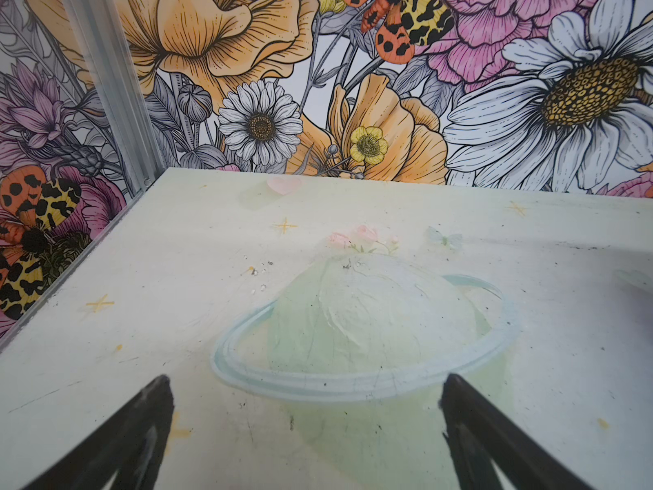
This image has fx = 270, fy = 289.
- What's the depth to the spot at pixel (22, 213), in centimetres?
- The spot at pixel (22, 213) sits about 26.5 centimetres away.
- What is the distance between the spot at pixel (145, 16) and the spot at pixel (543, 36), measured point to point, in centimetres?
- They're about 50.6 centimetres apart.
- So how much further back is the spot at pixel (145, 16) than the spot at pixel (309, 343), then, in centimetres?
- Close to 10.3 centimetres.
- what depth is the spot at pixel (422, 245) at
(in centimetres)
- 33.4 centimetres or so.
- How far is the spot at pixel (129, 69) from where the picture was taken, in centimetres?
- Approximately 36.6 centimetres.
